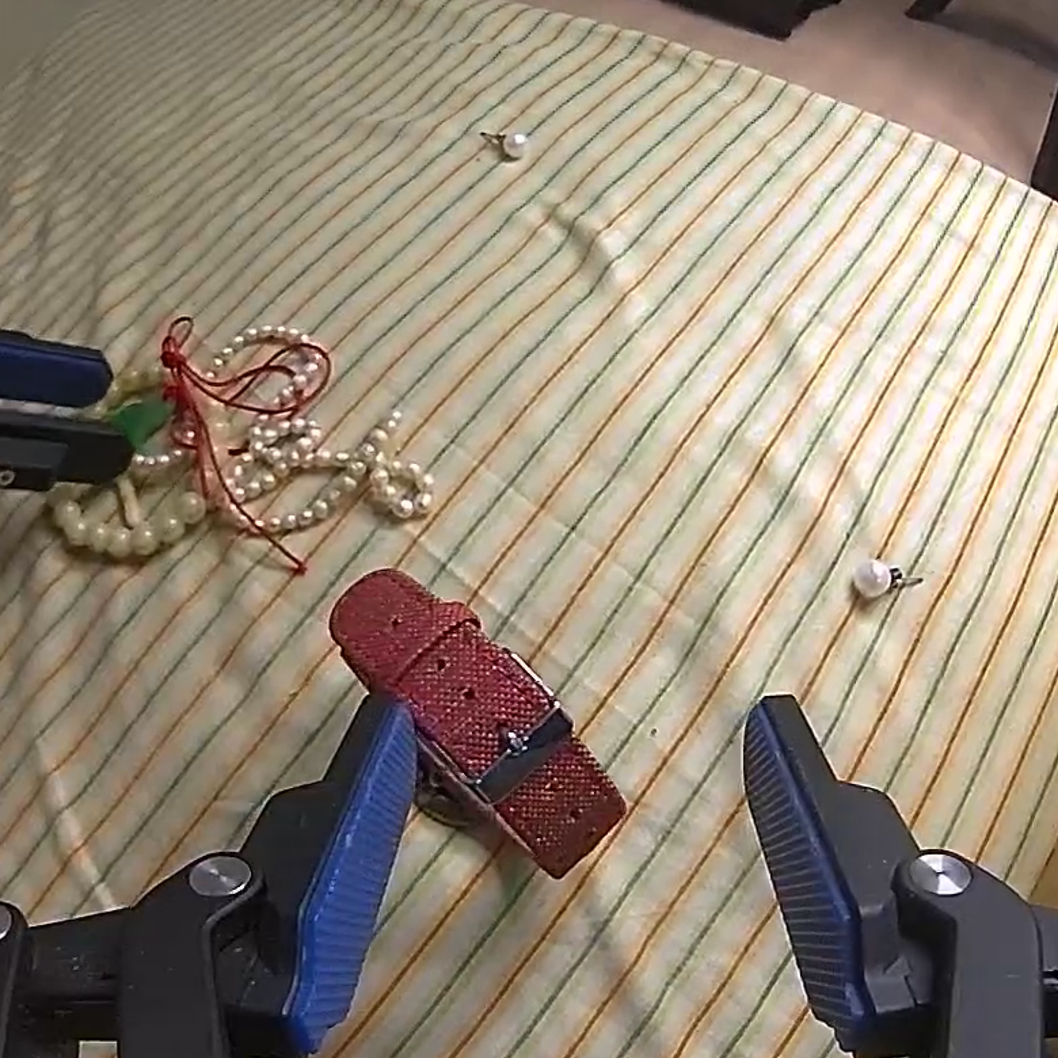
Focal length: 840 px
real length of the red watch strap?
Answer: The physical length of the red watch strap comes to roughly 59 mm.
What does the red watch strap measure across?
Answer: Measured across, the red watch strap comes to 19 mm.
